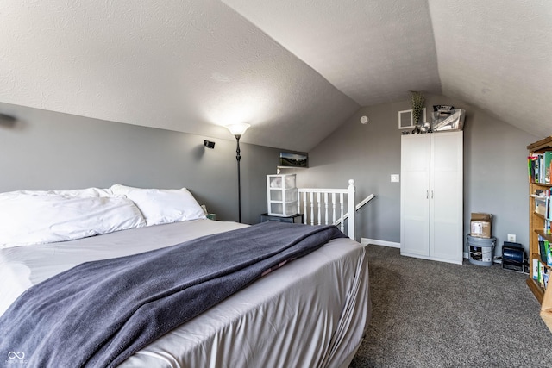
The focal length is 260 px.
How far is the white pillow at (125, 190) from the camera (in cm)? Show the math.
Edges: (108, 189), (143, 189)
Actual size ≈ 30.7 cm
Size in pixels = 143 − 108 = 35 px
Depth = focal length × actual size / size in pixels = 260 × 30.7 / 35 = 228.1 cm
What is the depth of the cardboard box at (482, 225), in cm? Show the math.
Edges: (481, 212), (481, 237)
Actual size ≈ 31.1 cm
Size in pixels = 237 − 212 = 25 px
Depth = focal length × actual size / size in pixels = 260 × 31.1 / 25 = 323.4 cm
